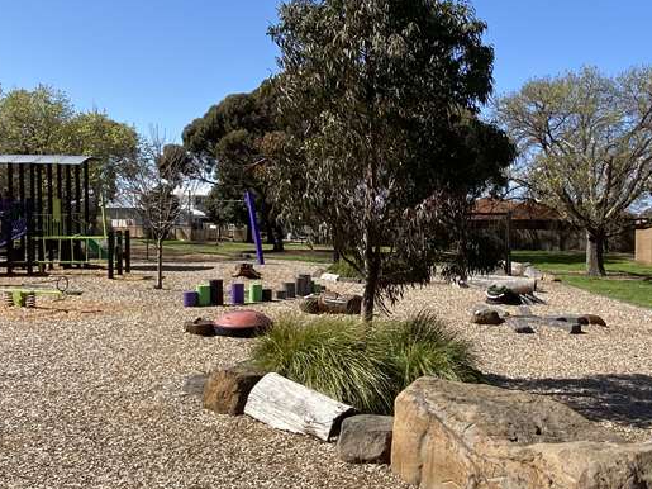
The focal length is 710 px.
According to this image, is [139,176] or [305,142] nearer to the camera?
[305,142]

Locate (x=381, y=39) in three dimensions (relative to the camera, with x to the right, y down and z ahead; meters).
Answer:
(0.46, -1.68, 5.84)

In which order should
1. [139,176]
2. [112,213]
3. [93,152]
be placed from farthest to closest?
[112,213], [93,152], [139,176]

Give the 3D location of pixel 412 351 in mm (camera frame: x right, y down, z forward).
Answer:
(759, 939, 6191)

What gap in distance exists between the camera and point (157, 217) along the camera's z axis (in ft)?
67.3

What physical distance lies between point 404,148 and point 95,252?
1989 cm

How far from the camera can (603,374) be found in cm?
815

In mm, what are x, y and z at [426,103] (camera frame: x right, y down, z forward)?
(862, -1213, 6072)

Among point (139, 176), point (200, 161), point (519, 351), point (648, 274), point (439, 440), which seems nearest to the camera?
point (439, 440)

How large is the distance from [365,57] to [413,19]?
1.69 feet

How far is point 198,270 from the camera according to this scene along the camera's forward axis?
76.4 feet

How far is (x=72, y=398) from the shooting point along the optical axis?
22.3ft

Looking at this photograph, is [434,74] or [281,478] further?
[434,74]

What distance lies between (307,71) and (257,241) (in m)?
19.0

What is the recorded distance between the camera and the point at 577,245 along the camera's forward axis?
46604mm

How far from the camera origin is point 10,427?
231 inches

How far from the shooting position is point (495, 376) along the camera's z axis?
783 cm

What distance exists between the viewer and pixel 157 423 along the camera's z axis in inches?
234

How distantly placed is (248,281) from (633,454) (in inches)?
633

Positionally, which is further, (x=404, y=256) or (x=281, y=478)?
(x=404, y=256)

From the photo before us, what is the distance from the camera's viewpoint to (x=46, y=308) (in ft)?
44.1

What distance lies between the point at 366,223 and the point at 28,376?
409 cm

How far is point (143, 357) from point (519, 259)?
3044 centimetres
